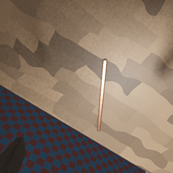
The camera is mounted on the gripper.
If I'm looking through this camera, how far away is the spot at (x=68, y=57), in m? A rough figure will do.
It's roughly 0.17 m from the lens.
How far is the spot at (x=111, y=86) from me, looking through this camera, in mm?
171 mm from the camera.
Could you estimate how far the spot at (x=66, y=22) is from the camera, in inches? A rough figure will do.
It's roughly 6 in from the lens.
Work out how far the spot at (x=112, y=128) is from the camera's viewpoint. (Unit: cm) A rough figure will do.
Maybe 19 cm.
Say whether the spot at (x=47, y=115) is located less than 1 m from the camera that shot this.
Yep.
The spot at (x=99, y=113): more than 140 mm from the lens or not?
Yep.
